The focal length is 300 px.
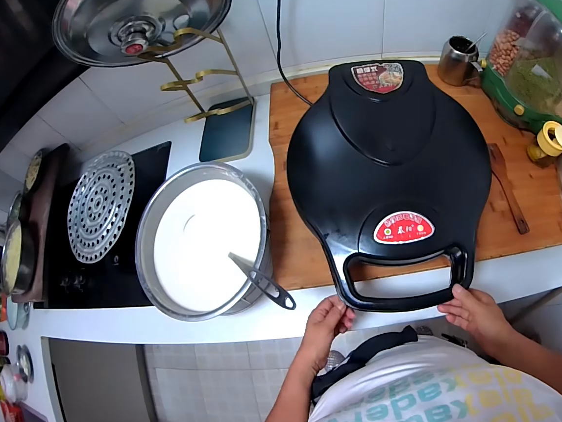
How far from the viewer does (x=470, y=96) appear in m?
0.572

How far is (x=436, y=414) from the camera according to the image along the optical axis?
16.7 centimetres

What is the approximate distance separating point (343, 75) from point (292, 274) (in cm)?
37.9

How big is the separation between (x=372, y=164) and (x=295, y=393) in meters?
0.353

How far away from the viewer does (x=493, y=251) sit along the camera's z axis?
44.6cm

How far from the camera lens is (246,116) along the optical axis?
2.400ft

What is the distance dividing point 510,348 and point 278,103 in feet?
2.191

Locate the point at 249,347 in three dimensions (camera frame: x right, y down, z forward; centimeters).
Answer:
(-17.9, 62.2, 131.3)

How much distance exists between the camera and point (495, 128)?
522 millimetres

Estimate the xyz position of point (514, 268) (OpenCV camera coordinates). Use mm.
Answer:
(435, 106, 437)

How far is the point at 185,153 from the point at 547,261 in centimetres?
89.1

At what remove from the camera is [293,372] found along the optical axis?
0.381m

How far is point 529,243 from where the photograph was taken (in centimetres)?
43.2

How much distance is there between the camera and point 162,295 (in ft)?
1.723

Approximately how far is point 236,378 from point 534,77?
61.31 inches

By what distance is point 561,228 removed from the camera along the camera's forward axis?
41.6 centimetres

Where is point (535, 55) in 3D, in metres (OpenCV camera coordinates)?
(0.468, -0.340, 0.381)

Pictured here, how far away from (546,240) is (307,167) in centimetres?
49.2
